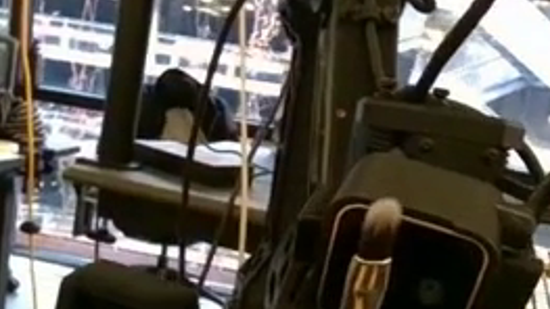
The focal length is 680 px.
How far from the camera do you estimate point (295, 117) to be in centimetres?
39.5

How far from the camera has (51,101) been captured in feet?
10.844

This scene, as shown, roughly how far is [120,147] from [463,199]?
0.799 m

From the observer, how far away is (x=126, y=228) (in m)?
0.892

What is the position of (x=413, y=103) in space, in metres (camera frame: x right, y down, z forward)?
(0.054, -0.019, 0.272)

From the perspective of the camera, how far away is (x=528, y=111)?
10.729 feet

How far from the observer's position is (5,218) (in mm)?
2138

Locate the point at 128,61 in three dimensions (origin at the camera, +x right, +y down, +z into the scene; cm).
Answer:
(-20.0, -12.4, 93.7)

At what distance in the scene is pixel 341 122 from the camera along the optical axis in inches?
14.17

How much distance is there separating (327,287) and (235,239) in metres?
0.636

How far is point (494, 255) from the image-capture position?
0.575ft

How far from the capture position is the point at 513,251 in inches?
7.21

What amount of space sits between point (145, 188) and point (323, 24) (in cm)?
53.0

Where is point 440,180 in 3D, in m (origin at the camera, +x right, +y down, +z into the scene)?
(0.048, 0.008, 0.198)

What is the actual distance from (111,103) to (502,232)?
0.816 meters

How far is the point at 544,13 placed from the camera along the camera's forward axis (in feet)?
10.553
